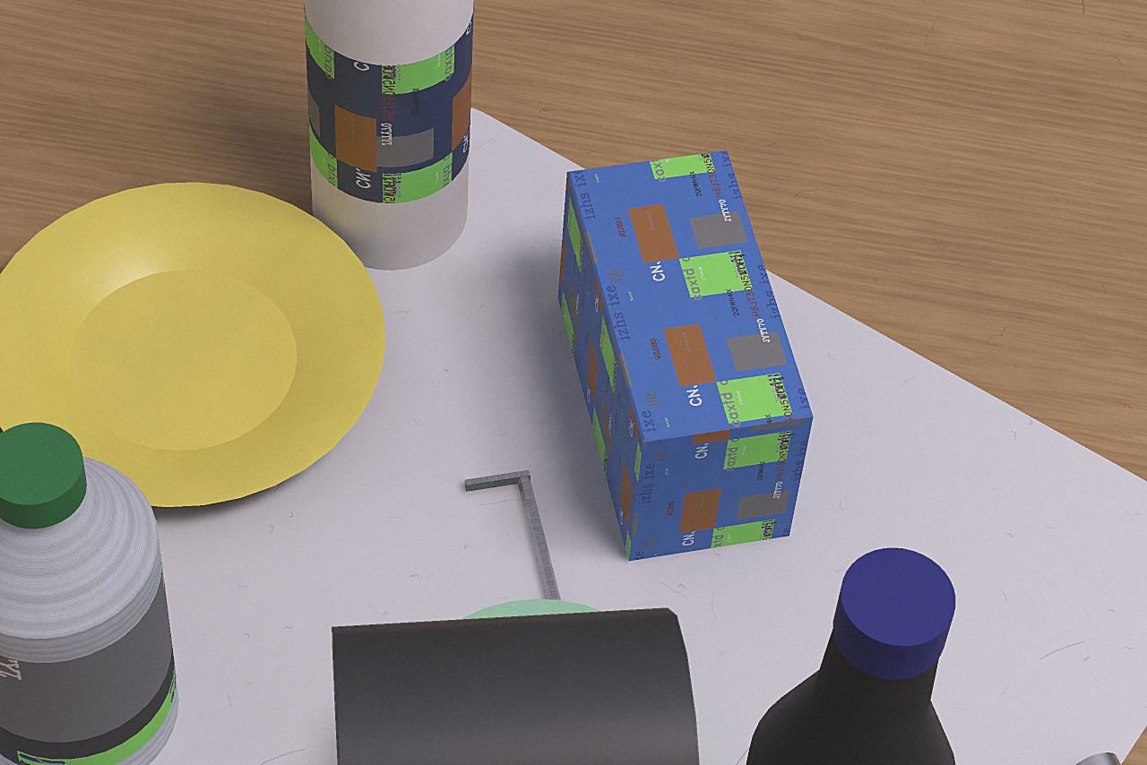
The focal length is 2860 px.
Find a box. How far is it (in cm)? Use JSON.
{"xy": [681, 356], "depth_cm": 97.8}
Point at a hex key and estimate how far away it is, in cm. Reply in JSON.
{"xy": [531, 521], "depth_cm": 102.0}
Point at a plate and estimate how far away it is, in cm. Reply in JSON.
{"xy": [191, 338], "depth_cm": 106.1}
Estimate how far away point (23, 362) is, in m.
1.041
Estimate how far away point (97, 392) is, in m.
1.045
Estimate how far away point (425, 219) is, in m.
1.071
